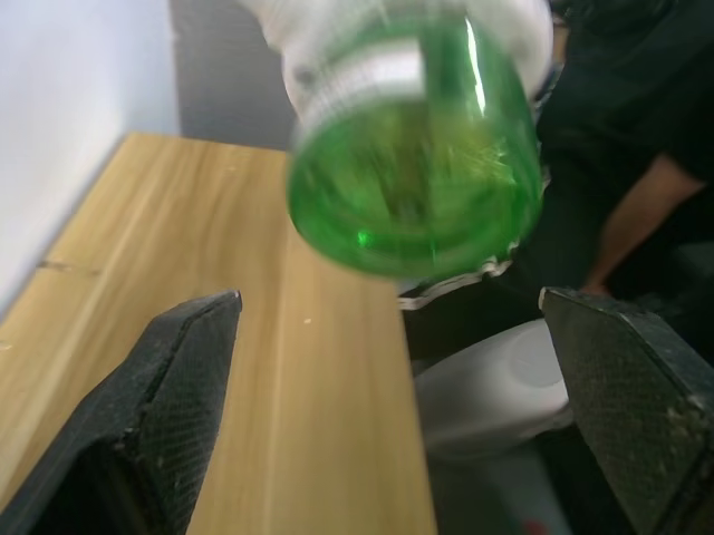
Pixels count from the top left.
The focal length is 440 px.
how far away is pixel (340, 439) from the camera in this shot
Maybe 27.6 centimeters.
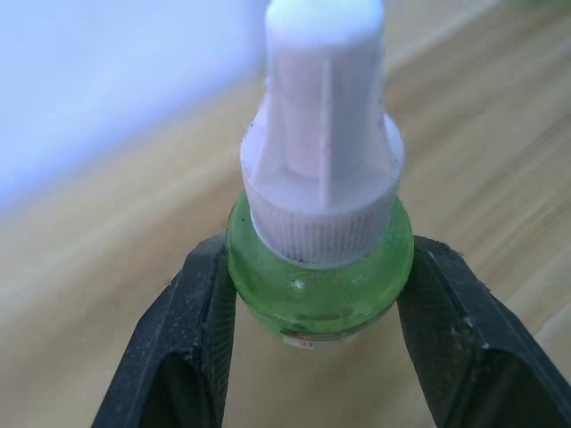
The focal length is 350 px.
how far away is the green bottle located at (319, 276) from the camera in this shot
Maybe 6.8 centimeters.
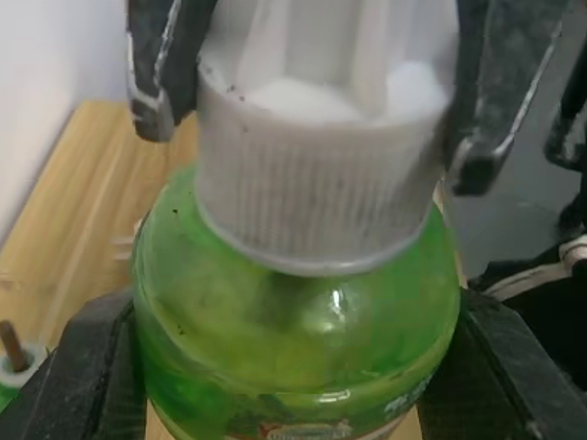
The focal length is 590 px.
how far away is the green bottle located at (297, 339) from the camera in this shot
Maybe 6.3 centimeters.
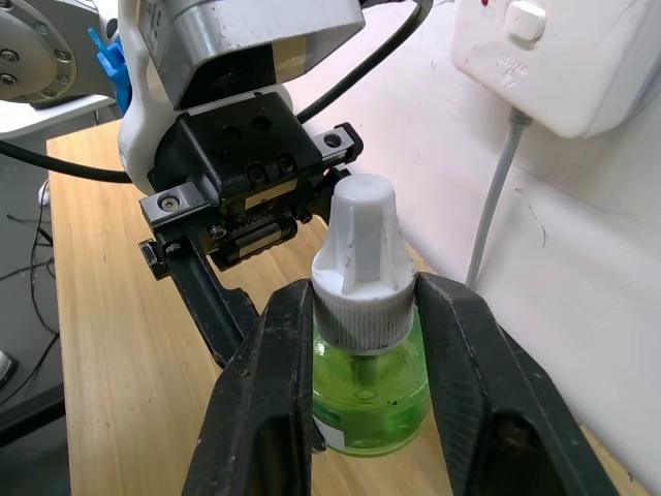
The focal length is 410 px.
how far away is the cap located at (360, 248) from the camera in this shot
Maybe 8.8 centimeters.
